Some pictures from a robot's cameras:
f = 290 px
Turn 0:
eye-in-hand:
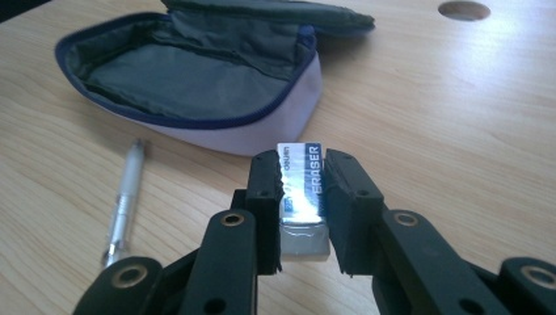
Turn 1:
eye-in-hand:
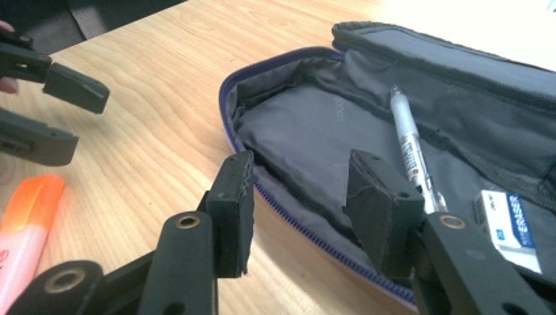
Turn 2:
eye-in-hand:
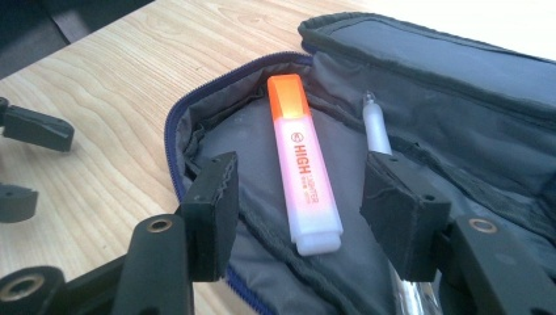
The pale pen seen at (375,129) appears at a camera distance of 16.3 centimeters.
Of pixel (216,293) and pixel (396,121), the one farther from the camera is pixel (396,121).
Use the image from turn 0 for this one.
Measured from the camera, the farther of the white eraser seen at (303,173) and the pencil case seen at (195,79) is the pencil case.
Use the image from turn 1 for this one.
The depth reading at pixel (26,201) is 17.4 centimeters.
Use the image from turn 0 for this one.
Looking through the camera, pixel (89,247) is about 16.6 centimeters away.
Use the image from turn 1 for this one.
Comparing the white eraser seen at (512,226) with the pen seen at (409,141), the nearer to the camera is the white eraser.
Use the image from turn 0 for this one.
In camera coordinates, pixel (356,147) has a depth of 19.6 centimeters.
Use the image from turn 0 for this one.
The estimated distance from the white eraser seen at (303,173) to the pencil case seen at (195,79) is 18.9 centimeters.
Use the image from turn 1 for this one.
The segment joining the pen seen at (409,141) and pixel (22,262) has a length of 22.8 centimeters.
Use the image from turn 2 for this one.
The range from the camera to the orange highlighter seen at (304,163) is 15.5 centimeters.
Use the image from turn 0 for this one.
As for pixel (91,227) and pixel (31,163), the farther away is pixel (31,163).
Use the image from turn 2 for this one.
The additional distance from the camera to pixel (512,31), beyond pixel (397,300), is 12.2 centimeters.
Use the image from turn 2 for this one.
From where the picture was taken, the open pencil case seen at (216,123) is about 20.1 centimeters away.
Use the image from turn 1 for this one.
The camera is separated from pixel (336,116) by 21.2 centimeters.
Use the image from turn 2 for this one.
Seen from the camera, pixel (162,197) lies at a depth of 18.5 centimeters.
